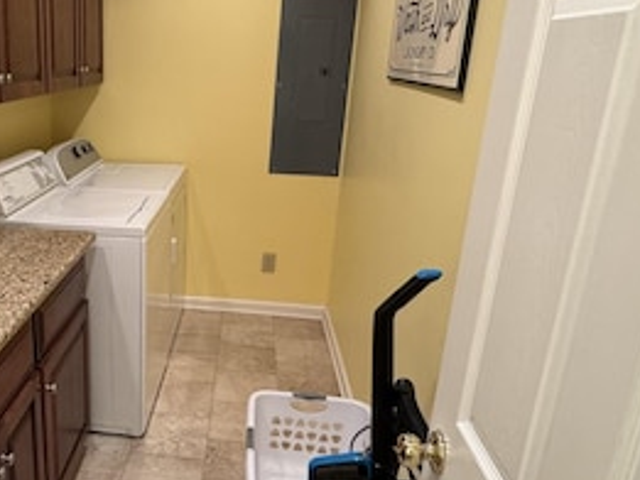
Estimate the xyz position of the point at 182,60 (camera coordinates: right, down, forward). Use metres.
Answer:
(-0.78, -0.98, 3.25)

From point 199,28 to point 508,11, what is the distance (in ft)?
8.45

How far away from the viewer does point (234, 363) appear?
313 centimetres

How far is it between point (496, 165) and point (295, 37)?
2572 millimetres

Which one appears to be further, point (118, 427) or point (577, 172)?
point (118, 427)

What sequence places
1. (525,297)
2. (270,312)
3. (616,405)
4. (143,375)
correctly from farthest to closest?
(270,312), (143,375), (525,297), (616,405)

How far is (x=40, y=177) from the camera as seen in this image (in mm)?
2364

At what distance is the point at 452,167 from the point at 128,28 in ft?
7.10

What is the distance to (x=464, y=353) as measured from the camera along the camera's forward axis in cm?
99

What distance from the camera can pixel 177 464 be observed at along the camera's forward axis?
2.28 meters

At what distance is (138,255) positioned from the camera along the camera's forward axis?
2.09 metres

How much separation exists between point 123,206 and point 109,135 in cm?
112

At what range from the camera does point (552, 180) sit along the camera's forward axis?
784 mm

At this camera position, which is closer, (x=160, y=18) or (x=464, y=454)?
(x=464, y=454)

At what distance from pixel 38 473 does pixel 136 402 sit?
728mm

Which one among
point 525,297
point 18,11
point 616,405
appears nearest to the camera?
point 616,405

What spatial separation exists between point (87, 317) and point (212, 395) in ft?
3.06

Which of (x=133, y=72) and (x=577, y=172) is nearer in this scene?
(x=577, y=172)

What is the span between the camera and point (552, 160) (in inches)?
31.1

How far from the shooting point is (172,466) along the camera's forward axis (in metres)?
2.26

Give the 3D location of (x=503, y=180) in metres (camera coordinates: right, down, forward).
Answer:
(0.21, -0.08, 0.90)

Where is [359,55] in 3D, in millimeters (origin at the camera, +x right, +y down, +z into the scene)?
(127, -921, 3243)

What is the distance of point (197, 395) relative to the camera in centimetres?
279
